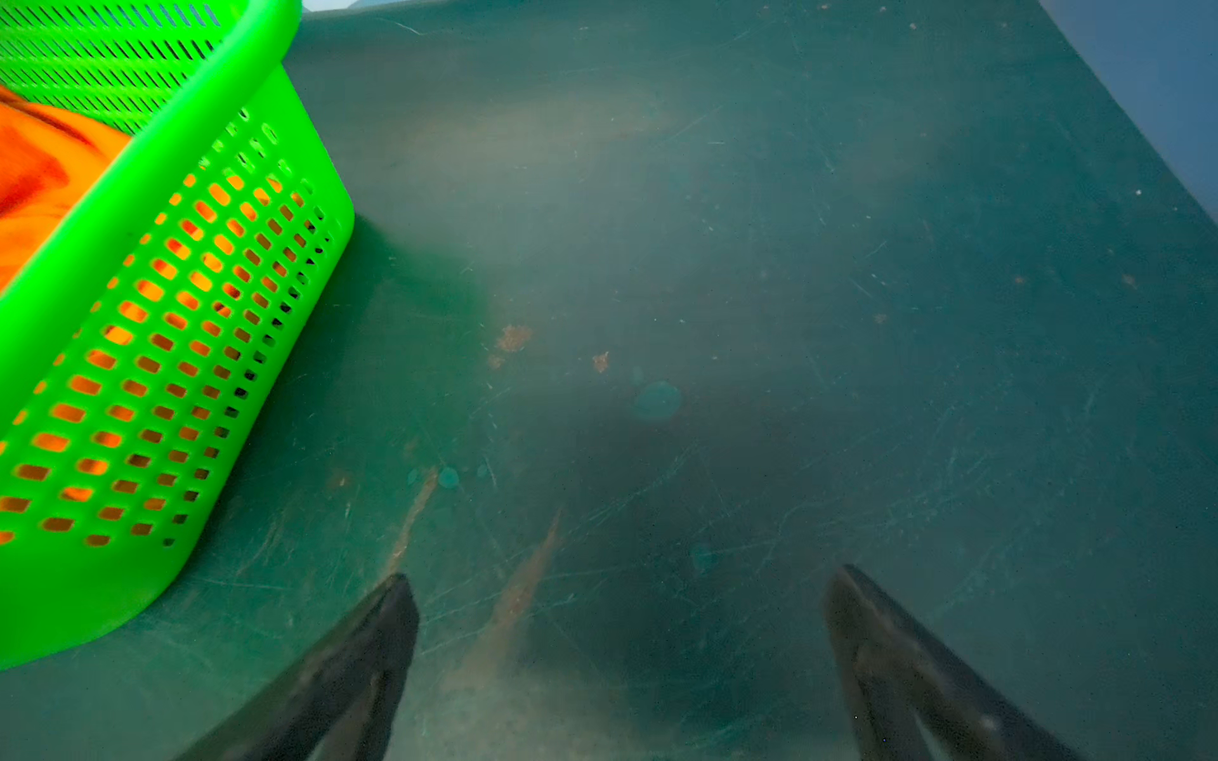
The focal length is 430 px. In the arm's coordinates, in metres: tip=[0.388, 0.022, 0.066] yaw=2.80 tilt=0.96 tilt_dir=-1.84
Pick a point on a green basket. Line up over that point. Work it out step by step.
Green basket: pixel (154, 312)
Where the gripper would land: (619, 603)
Gap right in the picture ≈ -0.142 m
Gap up in the picture ≈ 0.078 m
Picture right, in the arm's axes = (cos(yaw), sin(yaw)) = (cos(2.80), sin(2.80)) = (-0.942, 0.335)
Picture up, in the arm's axes = (-sin(yaw), cos(yaw)) = (-0.335, -0.942)
Move = gap right * picture right + gap up * picture up = -0.142 * (-0.942, 0.335) + 0.078 * (-0.335, -0.942) = (0.108, -0.121) m
Target = tip + move = (0.388, 0.022) + (0.108, -0.121) = (0.496, -0.099) m
Distance to move = sqrt(0.108^2 + (-0.121)^2) = 0.162 m
Already lined up (within 0.02 m)? 0.162 >= 0.02, so no
